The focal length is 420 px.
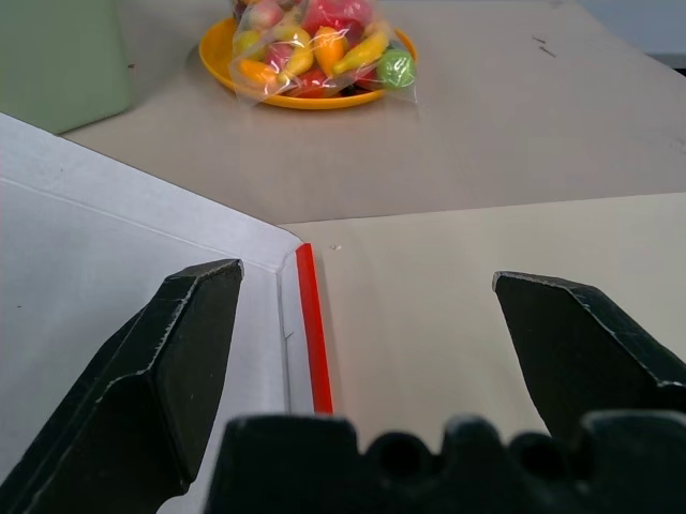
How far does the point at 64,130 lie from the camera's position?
0.930 feet

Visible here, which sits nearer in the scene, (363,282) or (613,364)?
(613,364)

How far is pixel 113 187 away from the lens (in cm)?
16.9

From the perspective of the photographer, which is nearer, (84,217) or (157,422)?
(157,422)

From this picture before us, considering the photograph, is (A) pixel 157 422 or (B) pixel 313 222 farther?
(B) pixel 313 222

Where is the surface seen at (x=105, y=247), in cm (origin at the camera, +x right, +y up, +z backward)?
(-8.7, 0.3, -15.7)

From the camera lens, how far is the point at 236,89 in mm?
307

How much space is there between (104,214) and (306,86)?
19.3 cm

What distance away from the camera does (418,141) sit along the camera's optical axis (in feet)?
1.020

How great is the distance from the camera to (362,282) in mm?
211

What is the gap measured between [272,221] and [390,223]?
0.068 m

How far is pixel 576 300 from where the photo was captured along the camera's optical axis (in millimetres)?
73

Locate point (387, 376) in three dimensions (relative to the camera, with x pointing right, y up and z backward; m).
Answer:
(0.020, -0.050, -0.175)

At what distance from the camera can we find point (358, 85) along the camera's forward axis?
33.5 centimetres

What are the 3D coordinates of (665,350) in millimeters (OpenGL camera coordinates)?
(49, -14, -64)

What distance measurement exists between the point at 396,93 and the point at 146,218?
0.254m

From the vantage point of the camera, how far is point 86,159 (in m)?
0.166

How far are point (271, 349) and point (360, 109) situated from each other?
0.227m

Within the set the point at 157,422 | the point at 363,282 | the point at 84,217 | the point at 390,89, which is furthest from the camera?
the point at 390,89

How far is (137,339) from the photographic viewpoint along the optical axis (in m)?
0.062

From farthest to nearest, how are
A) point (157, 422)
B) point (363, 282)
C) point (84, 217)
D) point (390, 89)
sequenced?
point (390, 89) > point (363, 282) > point (84, 217) > point (157, 422)

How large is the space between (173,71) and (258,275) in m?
0.263

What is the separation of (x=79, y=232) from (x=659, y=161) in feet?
1.229
